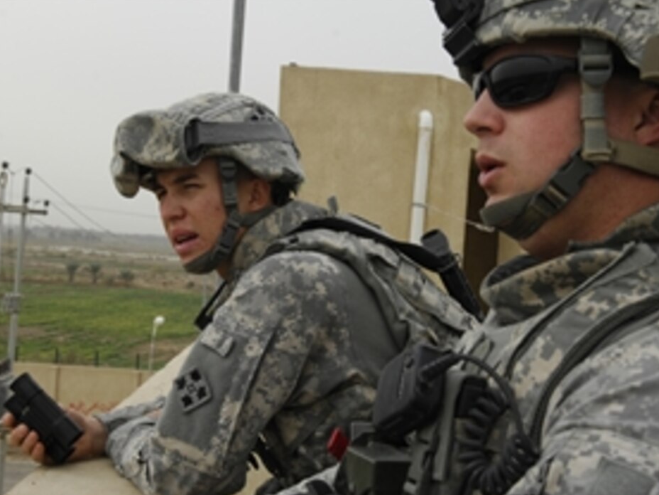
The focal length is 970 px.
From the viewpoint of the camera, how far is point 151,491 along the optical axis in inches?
112

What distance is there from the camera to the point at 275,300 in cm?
274

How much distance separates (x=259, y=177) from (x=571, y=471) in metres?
2.35

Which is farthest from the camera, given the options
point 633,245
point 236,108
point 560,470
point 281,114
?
point 281,114

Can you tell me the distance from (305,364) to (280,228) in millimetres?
726

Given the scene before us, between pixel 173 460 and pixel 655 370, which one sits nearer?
pixel 655 370

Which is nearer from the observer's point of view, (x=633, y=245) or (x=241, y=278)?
(x=633, y=245)

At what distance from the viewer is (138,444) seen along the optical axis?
307cm

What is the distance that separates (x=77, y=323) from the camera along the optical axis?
60.4 meters

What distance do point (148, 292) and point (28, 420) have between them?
236 ft

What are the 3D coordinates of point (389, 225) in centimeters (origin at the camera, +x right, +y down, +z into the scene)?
(47, -17, 754)

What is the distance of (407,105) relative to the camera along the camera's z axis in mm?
7540

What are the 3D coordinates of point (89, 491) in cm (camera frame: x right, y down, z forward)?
(-74, 75, 301)

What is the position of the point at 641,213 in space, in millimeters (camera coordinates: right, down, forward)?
(482, -52, 1497)

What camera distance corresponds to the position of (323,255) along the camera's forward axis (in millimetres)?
2862

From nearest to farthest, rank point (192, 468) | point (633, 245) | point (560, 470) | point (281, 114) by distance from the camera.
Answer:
point (560, 470), point (633, 245), point (192, 468), point (281, 114)

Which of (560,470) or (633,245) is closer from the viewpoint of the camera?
(560,470)

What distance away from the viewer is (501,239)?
8592 mm

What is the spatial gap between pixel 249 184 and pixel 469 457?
6.85 ft

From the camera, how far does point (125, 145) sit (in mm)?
3367

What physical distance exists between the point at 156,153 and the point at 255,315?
2.71 feet

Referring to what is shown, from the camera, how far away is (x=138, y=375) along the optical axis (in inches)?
860

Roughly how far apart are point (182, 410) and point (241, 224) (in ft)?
2.74
